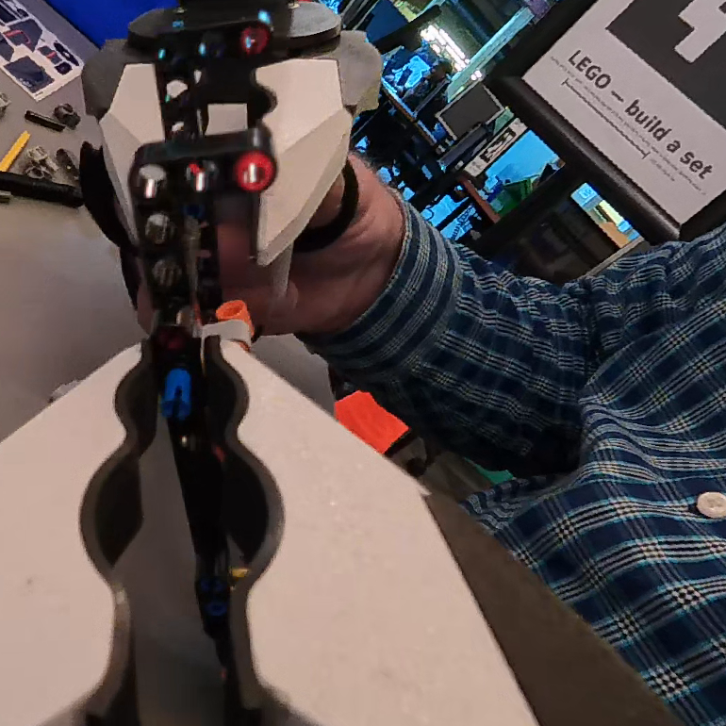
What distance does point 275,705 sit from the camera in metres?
0.07

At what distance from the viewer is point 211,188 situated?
130 millimetres

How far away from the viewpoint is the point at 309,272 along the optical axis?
32.5 cm

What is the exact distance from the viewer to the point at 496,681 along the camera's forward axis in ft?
0.24
